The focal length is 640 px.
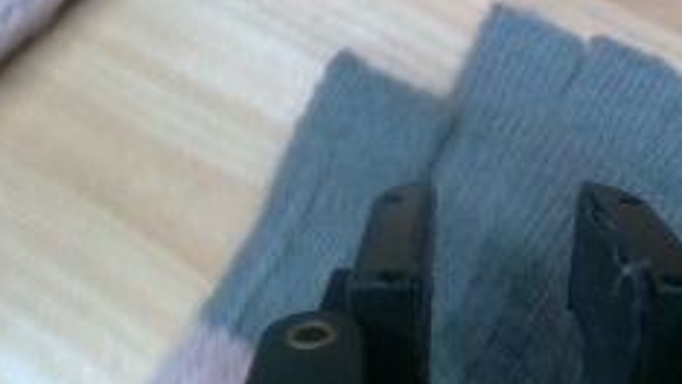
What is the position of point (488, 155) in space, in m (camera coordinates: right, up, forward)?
(0.030, 0.007, 0.127)

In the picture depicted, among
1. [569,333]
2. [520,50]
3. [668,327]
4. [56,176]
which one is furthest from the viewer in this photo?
[56,176]

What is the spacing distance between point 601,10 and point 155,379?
0.136 meters

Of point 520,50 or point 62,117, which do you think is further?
point 62,117

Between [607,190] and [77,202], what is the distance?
12.2 centimetres

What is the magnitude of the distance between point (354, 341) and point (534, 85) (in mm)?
88

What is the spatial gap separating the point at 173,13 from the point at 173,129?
3.6 cm

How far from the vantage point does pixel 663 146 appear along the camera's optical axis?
115 mm

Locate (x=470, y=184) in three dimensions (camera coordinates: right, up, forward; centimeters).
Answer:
(2.6, 0.1, 12.3)

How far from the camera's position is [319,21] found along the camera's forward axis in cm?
16.9

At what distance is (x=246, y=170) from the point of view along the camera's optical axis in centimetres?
15.5

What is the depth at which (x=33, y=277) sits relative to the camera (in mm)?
154

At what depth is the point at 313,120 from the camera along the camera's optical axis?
0.503 ft

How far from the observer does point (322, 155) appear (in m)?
0.145

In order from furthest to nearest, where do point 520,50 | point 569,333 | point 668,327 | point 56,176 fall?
point 56,176, point 520,50, point 569,333, point 668,327

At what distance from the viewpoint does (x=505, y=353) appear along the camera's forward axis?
0.098m

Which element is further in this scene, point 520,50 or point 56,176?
point 56,176

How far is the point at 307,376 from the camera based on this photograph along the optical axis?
2.47 inches

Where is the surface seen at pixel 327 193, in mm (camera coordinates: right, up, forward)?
(-2, 0, 138)

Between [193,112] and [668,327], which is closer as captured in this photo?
[668,327]

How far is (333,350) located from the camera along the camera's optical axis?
0.066 metres

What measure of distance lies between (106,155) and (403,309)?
11.5cm

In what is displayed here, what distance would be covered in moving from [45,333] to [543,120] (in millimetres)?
116
